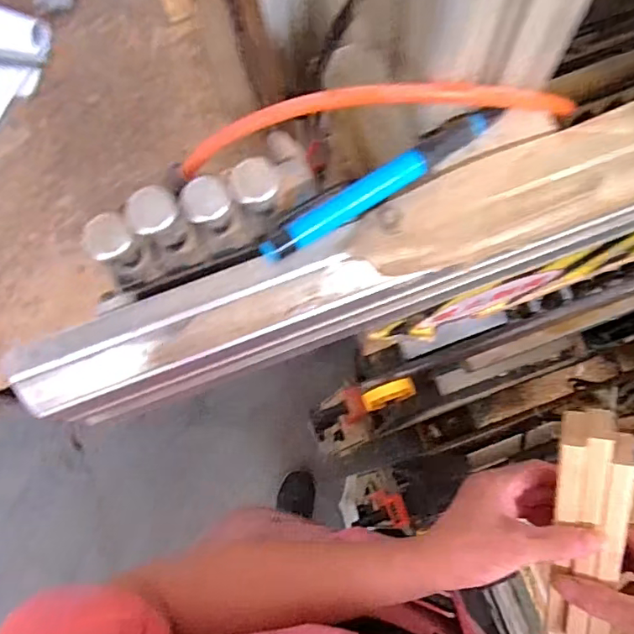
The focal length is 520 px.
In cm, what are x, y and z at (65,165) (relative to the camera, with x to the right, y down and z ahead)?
(-41.9, -24.8, 91.8)

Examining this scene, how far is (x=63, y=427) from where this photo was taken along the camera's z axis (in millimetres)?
1394

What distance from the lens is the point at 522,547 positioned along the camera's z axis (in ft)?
1.07

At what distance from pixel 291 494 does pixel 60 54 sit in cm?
106.2

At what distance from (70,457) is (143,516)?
0.830 ft

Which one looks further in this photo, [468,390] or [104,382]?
[468,390]

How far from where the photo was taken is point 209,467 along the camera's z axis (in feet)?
4.59

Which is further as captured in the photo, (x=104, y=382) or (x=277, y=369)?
(x=277, y=369)

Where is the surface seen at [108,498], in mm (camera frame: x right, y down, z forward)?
(-560, 494, 1364)

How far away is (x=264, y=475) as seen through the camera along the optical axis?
1.36 m

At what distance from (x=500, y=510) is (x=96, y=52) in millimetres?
1008

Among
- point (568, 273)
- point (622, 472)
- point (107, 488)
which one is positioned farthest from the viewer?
point (107, 488)

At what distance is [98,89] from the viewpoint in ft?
3.11

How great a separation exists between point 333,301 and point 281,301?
0.083ft

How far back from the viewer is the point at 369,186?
0.764 ft

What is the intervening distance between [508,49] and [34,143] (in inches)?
35.76

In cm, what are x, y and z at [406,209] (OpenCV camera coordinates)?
(4.0, -4.6, 23.4)

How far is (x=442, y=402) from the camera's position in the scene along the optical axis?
3.101 ft

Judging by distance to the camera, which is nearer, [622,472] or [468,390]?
[622,472]

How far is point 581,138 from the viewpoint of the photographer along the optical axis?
23.9 cm

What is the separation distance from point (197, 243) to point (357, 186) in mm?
75

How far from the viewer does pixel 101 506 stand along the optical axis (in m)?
1.36

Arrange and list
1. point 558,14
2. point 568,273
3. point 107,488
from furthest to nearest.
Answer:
point 107,488 → point 568,273 → point 558,14
